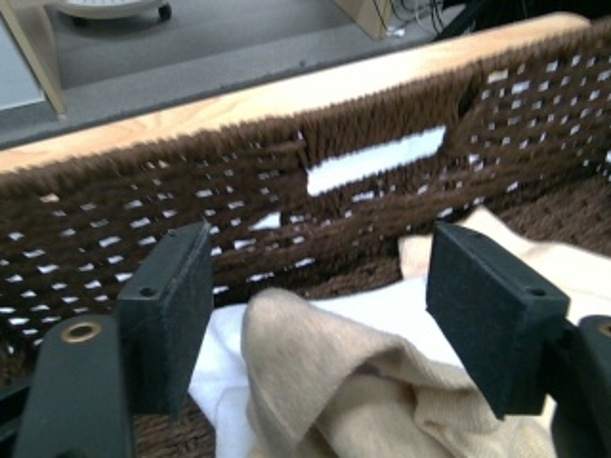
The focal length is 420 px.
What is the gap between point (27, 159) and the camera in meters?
0.319

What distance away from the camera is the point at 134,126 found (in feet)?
1.133

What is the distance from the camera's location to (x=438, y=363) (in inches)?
3.94

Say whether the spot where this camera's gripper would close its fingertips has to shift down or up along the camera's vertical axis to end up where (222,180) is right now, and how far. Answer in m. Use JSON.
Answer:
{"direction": "up", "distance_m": 0.027}

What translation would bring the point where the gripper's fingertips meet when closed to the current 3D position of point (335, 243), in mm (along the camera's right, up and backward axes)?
(14, 0, -112)

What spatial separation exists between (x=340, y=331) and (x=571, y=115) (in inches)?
8.02

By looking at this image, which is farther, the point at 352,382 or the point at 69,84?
the point at 69,84

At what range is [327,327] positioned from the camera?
121 millimetres

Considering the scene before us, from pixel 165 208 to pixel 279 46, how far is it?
1.554 metres

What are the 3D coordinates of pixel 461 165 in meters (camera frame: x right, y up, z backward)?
(0.082, 0.034, -0.226)

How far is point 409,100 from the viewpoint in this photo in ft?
0.584

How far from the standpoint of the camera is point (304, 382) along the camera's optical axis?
0.118 metres

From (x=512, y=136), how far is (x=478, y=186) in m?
0.032

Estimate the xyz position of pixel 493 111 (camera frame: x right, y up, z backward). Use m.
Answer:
(0.091, 0.057, -0.209)

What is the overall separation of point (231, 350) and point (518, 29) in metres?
0.457

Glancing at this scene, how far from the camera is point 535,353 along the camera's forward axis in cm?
7.4

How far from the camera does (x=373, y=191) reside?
215 mm

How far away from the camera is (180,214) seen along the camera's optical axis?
0.555 feet

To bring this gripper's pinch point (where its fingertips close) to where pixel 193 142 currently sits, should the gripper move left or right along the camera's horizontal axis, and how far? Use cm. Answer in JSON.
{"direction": "left", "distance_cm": 4.3}

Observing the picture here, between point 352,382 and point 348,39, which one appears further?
point 348,39

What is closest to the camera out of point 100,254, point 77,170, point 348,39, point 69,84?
point 77,170

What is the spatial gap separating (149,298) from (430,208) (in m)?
0.197

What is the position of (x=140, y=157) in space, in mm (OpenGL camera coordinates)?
(-59, 26, -144)

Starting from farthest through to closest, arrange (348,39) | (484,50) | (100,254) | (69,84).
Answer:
(348,39), (69,84), (484,50), (100,254)

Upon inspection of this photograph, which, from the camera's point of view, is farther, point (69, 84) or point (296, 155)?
point (69, 84)

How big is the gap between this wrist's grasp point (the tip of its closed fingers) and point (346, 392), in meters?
0.047

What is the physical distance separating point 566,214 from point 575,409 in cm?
24.5
